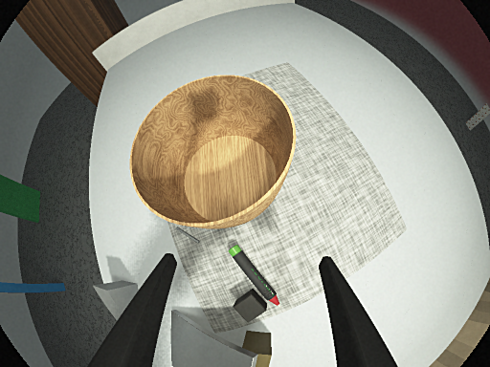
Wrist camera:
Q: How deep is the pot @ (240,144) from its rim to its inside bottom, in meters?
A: 0.13
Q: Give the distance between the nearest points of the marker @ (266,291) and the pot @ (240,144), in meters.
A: 0.03
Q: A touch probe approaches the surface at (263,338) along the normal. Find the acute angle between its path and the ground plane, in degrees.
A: 0
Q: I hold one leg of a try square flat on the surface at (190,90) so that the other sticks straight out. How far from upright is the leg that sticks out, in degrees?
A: 89
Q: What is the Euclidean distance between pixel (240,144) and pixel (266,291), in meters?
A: 0.24
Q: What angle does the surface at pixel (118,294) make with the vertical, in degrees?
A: 0
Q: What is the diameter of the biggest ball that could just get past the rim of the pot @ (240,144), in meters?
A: 0.18
